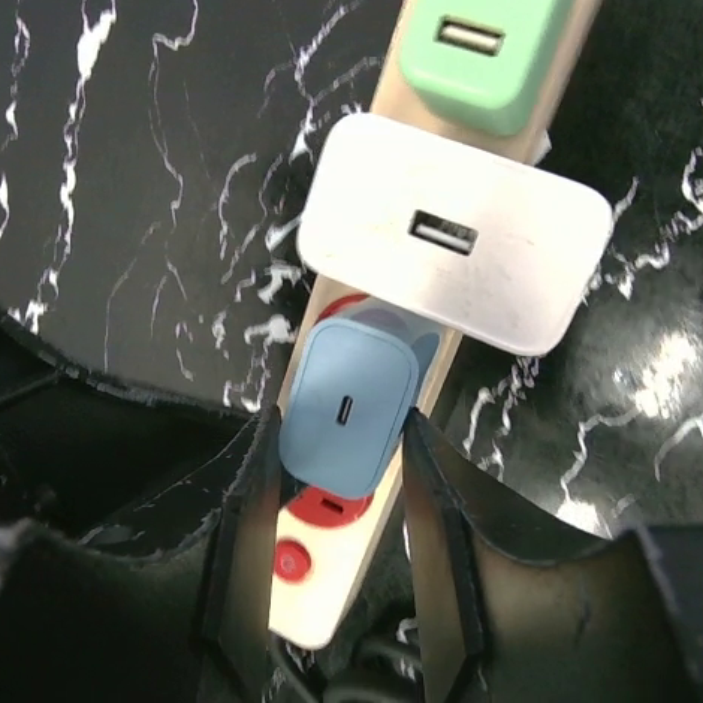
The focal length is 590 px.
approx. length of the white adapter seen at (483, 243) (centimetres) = 5.4
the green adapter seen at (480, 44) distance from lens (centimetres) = 10.9
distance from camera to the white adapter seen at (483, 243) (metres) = 0.104
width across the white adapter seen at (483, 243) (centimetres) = 3.1
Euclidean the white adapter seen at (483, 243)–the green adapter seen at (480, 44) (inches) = 1.5
